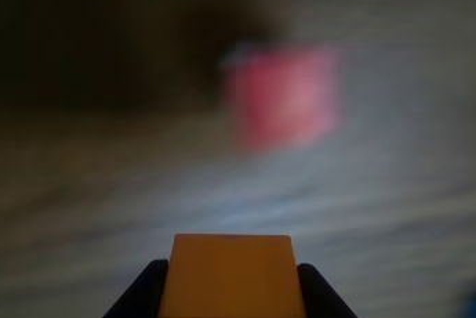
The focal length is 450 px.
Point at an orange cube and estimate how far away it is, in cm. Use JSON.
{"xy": [231, 309], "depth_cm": 7.4}
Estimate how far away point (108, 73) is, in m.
0.19
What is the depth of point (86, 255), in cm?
20.4
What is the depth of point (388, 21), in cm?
19.1
